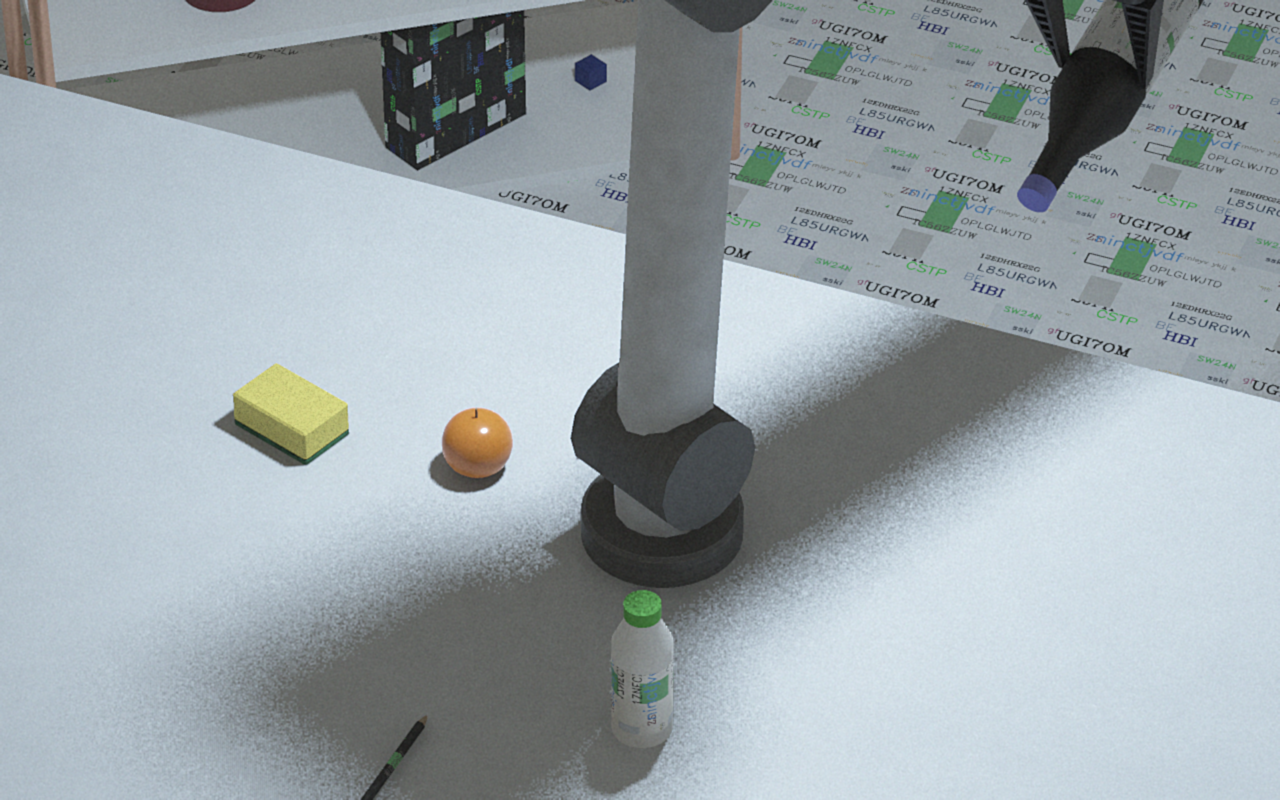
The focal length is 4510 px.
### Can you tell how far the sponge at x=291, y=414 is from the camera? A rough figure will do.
3.9 m.

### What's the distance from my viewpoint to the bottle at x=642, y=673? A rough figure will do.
3.6 m.

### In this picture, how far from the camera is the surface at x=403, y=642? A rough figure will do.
3.7 m.

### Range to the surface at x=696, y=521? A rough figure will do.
3.7 m.

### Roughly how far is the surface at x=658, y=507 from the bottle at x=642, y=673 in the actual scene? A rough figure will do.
0.2 m.

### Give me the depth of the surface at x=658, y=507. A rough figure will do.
3.7 m.

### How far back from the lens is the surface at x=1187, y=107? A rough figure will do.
5.3 m.

